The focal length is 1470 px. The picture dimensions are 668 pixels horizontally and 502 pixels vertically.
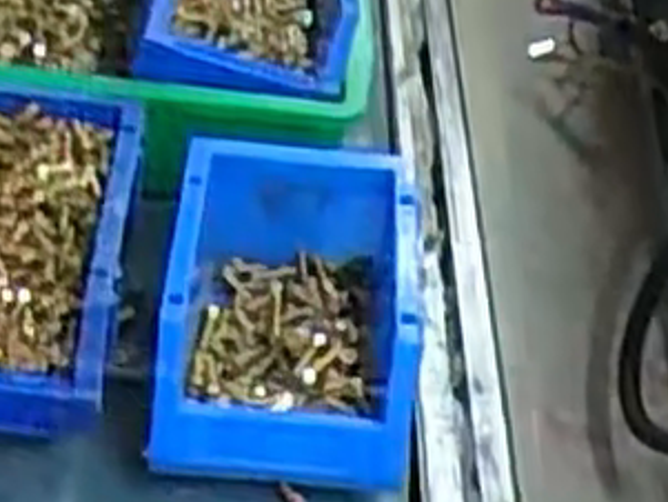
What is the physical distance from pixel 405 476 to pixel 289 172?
15.6 centimetres

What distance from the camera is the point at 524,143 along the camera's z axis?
884 mm

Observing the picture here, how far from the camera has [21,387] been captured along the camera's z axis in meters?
0.62

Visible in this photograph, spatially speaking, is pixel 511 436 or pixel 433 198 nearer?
pixel 511 436

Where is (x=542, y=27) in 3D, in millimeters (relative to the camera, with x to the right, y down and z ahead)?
(129, -138, 909)

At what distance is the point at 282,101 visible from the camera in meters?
0.72

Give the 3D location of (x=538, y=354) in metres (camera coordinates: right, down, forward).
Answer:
(0.106, 0.053, 0.768)

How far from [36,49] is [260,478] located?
0.942ft

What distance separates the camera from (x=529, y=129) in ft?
2.91

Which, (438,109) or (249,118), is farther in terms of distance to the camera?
(438,109)

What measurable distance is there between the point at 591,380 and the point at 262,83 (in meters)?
0.22

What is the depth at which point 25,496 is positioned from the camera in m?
0.61

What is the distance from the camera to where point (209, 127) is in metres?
0.70

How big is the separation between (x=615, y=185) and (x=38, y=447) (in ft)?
1.26

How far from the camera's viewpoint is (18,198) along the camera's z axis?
664 millimetres

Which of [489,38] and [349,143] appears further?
[489,38]

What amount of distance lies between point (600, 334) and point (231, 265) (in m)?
0.20

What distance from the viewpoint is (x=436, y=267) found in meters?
0.78

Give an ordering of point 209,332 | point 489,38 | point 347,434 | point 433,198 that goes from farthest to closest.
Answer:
point 489,38 > point 433,198 > point 209,332 > point 347,434

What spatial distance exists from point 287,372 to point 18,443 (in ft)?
0.41

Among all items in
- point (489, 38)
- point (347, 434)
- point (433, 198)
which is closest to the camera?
point (347, 434)

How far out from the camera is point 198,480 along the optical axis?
2.047 feet

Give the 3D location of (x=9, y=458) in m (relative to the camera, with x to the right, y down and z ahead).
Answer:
(-0.135, 0.087, 0.619)
